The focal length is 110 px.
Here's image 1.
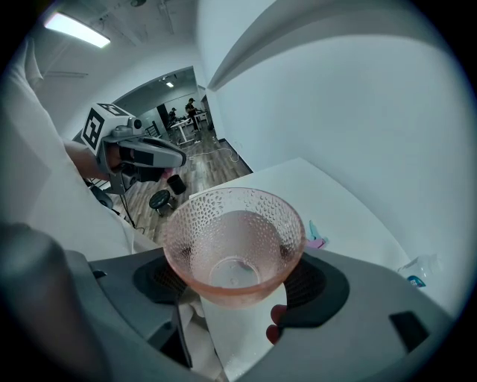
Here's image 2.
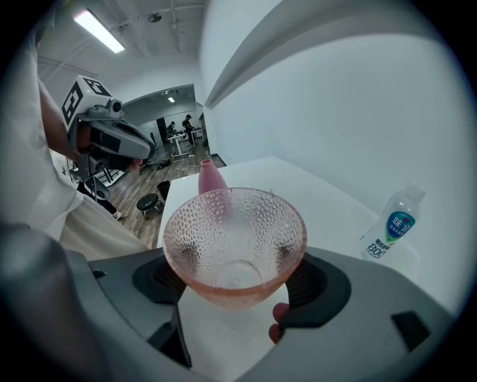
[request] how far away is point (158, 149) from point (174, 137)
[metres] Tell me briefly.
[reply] Between point (174, 137) and point (158, 149), the distance is 1.33 m.
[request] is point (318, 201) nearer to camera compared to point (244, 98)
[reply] Yes
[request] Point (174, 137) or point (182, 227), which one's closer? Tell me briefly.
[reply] Depth-wise, of point (182, 227) and point (174, 137), the nearer is point (182, 227).
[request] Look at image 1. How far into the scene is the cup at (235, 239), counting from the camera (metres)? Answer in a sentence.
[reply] The distance from the camera to the cup at (235, 239) is 0.10 m.
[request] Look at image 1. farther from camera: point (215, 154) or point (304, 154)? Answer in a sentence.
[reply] Given point (215, 154) and point (304, 154), the farther one from the lens is point (215, 154).
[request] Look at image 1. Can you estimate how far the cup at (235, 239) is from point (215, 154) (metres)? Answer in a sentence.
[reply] The straight-line distance between point (215, 154) and the cup at (235, 239) is 2.74 m.
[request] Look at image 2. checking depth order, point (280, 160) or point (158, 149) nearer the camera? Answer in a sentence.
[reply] The nearer to the camera, of point (280, 160) and point (158, 149), is point (280, 160).
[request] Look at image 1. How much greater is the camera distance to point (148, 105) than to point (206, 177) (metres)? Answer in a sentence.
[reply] The distance from the camera to point (148, 105) exceeds that to point (206, 177) by 1.21 m.
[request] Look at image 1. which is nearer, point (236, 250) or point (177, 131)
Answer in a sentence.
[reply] Of point (236, 250) and point (177, 131), the shallower in depth is point (236, 250).
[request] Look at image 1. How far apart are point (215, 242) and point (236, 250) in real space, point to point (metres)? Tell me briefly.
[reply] The straight-line distance between point (215, 242) and point (236, 250) is 0.02 m.
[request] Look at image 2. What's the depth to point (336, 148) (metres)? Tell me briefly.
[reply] The photo places point (336, 148) at a depth of 0.33 m.
